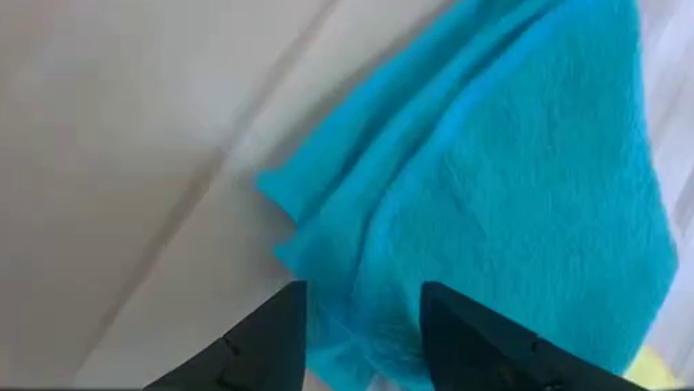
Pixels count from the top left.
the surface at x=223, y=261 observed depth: 10.8 centimeters
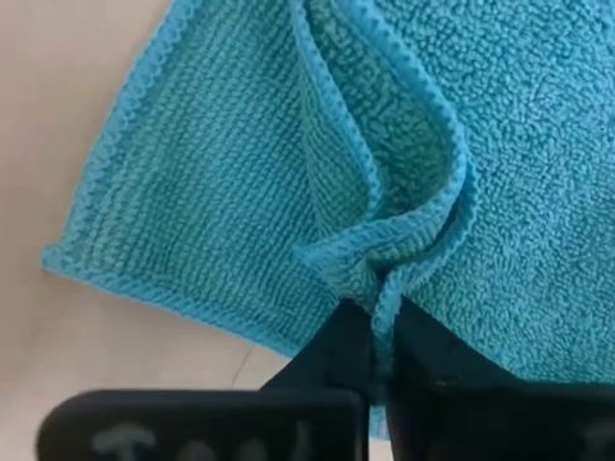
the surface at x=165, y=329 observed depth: 9.8 centimeters
